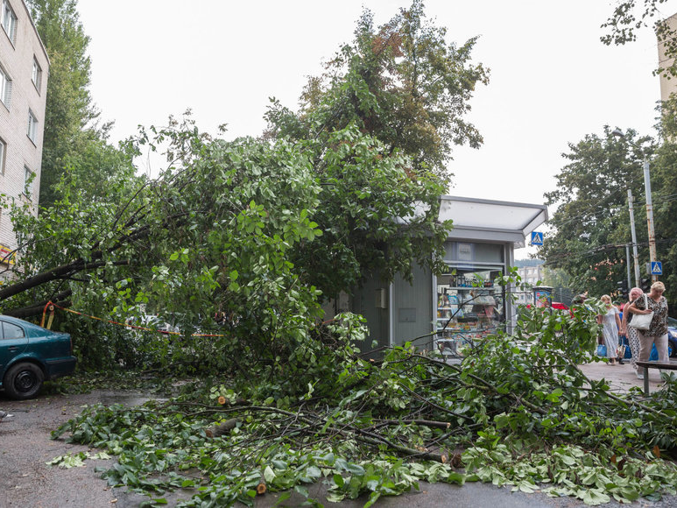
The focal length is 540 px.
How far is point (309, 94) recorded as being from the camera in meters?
22.9

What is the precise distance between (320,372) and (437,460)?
8.20ft

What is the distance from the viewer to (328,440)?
16.6 feet

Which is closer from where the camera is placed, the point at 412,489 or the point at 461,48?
the point at 412,489

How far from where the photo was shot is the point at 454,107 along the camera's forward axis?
23.4 m

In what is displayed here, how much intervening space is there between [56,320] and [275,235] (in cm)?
678

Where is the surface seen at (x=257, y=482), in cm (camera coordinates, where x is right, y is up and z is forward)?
(-61, -171, 401)

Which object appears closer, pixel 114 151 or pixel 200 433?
pixel 200 433

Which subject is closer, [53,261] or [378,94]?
[53,261]

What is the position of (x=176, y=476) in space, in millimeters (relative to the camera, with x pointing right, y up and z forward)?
(-1384, -1902, 4539)

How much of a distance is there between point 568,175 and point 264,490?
4544cm

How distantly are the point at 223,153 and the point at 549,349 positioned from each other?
5.56 meters

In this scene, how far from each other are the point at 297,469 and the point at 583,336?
3.67m

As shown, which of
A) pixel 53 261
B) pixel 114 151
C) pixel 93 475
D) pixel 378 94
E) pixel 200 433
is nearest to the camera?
pixel 93 475

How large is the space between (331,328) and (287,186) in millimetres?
2440

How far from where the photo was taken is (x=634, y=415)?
5.84m

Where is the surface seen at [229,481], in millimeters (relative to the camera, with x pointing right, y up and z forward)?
(-833, -1740, 4096)

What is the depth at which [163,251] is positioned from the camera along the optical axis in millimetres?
9041

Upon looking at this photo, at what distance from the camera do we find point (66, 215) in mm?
10095

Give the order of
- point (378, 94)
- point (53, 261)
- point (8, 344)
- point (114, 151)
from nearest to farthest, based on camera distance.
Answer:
1. point (8, 344)
2. point (53, 261)
3. point (378, 94)
4. point (114, 151)

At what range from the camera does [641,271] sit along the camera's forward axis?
35.3 metres

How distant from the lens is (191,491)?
4.35 metres

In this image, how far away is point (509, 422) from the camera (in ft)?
17.6
